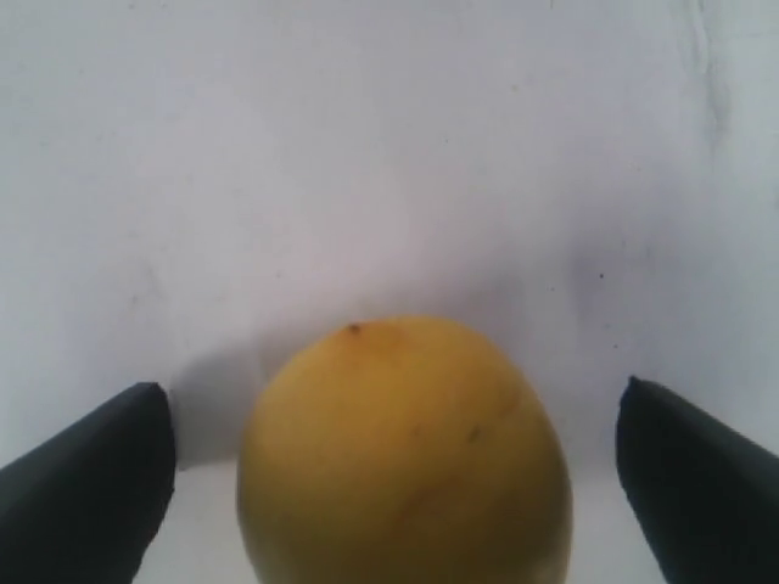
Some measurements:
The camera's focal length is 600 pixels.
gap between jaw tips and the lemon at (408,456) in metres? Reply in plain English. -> The distance from the fingertips to the lemon at (408,456) is 0.039 meters.
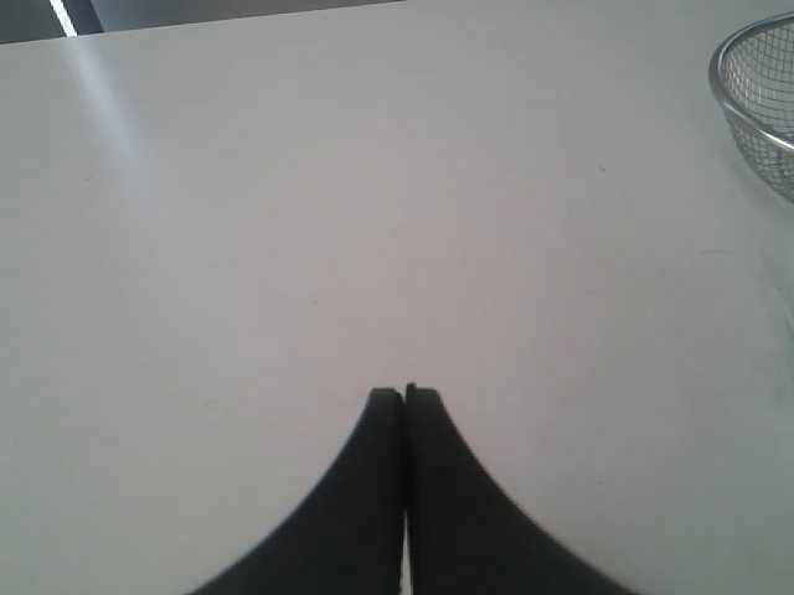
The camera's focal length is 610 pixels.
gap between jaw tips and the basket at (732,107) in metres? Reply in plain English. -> The distance from the fingertips to the basket at (732,107) is 0.292 meters.
